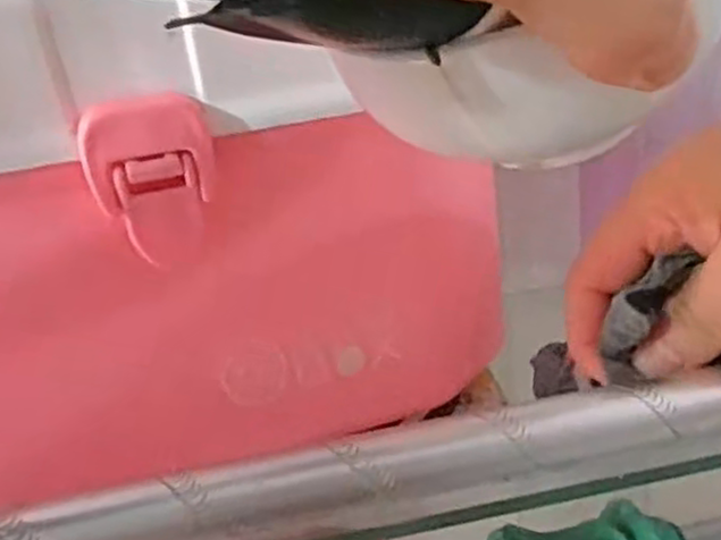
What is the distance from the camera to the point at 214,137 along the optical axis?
21.7cm

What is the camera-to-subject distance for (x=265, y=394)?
0.25 metres

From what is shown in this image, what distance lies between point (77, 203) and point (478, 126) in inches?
4.39

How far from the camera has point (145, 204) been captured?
216mm

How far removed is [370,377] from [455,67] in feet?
0.44

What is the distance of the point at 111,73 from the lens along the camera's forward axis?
21.4 cm

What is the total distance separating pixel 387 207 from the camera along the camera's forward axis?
0.800ft

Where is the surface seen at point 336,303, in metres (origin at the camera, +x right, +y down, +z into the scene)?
(-0.006, 0.010, 0.247)

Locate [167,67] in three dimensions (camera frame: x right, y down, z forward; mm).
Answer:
(-49, -52, 220)

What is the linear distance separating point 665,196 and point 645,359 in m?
0.05

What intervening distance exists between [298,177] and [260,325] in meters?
0.04

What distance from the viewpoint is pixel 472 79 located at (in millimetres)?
144

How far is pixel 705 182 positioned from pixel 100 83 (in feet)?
0.52

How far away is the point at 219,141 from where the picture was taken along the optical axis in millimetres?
218

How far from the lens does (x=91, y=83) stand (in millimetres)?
212

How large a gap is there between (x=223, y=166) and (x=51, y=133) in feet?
0.14

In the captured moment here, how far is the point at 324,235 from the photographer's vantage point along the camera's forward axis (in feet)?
0.78

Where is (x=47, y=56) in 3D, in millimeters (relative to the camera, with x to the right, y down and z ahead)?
(-74, -52, 209)
